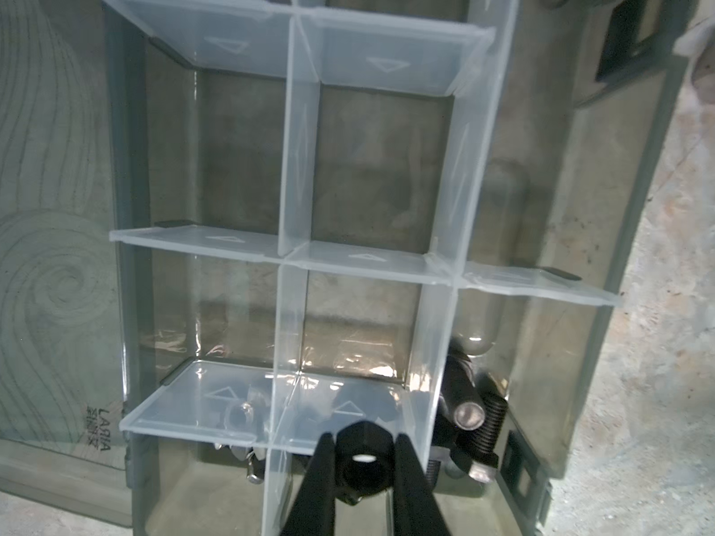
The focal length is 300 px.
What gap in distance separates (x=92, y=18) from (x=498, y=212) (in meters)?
0.216

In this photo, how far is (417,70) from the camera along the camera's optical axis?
0.120 m

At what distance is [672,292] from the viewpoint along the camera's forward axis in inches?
6.33

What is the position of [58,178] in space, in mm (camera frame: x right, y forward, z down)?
(-159, 162, -44)

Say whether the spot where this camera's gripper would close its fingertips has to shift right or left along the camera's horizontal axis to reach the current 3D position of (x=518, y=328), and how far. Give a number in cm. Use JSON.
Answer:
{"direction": "right", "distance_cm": 8.9}

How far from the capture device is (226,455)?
0.189m

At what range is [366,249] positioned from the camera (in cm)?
15.5

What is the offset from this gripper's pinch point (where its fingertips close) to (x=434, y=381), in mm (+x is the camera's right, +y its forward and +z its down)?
(29, 21, -12)

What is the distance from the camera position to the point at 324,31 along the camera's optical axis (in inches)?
3.86

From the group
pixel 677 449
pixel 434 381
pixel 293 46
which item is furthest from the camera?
pixel 677 449

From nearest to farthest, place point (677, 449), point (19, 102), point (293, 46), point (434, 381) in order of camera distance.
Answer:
point (293, 46)
point (434, 381)
point (19, 102)
point (677, 449)

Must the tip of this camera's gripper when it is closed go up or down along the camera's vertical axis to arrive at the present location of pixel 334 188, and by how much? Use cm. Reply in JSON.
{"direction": "up", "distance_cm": 9.0}

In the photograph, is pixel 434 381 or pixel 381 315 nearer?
pixel 434 381

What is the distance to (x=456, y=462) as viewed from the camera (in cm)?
16.2

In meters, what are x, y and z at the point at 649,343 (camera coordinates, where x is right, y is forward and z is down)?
(0.165, 0.167, 0.040)

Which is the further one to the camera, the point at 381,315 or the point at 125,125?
the point at 381,315

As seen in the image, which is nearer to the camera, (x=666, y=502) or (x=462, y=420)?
(x=462, y=420)

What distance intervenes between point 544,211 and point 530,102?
5.0cm

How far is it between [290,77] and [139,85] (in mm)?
66

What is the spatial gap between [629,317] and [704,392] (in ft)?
0.215

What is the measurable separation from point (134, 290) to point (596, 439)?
259 mm

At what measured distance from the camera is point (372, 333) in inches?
6.65

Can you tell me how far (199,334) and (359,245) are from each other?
103mm

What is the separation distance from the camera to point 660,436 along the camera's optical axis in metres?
0.177

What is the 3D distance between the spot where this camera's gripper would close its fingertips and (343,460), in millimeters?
8

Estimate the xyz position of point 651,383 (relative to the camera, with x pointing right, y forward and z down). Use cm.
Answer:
(17.1, 17.1, 6.3)

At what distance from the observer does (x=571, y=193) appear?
152 mm
